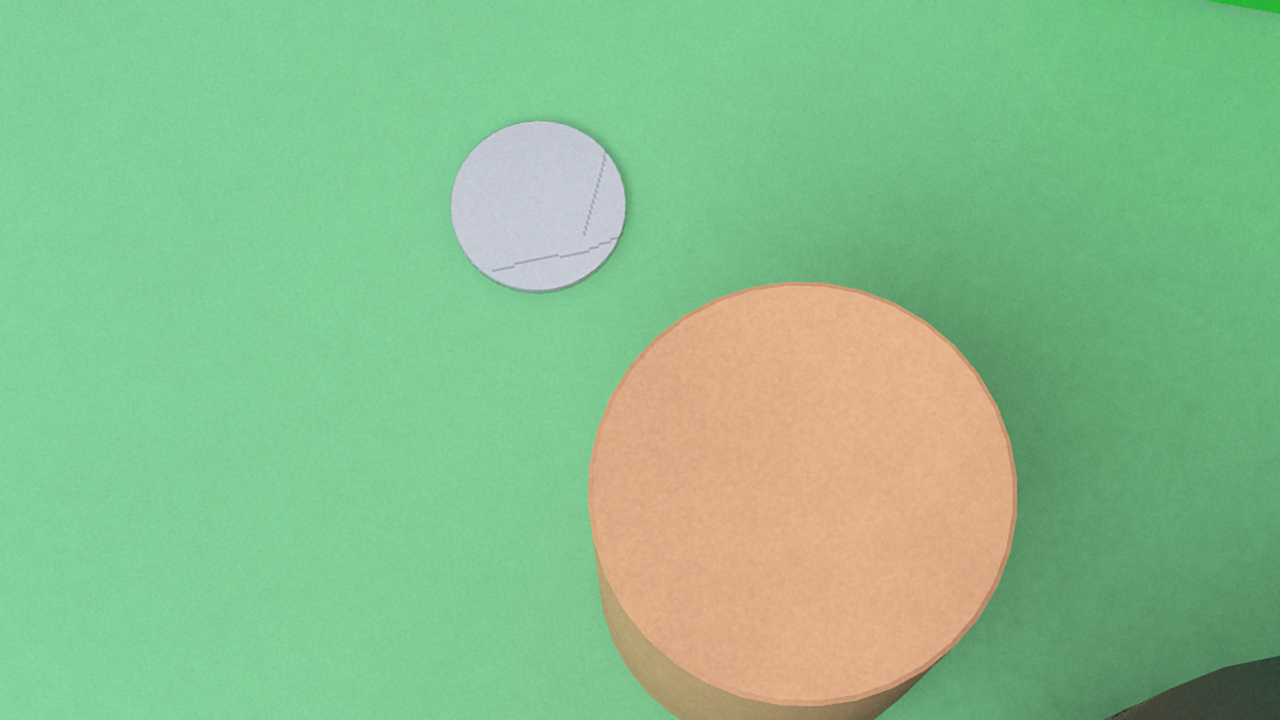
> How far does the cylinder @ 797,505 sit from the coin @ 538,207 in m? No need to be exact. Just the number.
0.09
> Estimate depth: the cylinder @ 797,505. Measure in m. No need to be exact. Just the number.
0.32
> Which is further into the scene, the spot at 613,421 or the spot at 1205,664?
spot at 1205,664
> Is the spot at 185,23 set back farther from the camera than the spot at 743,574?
Yes
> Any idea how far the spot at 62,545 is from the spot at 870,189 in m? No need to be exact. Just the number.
0.12
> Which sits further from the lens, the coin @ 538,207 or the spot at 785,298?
coin @ 538,207
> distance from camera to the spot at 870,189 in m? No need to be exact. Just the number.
0.40
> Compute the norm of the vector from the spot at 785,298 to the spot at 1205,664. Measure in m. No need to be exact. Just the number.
0.10
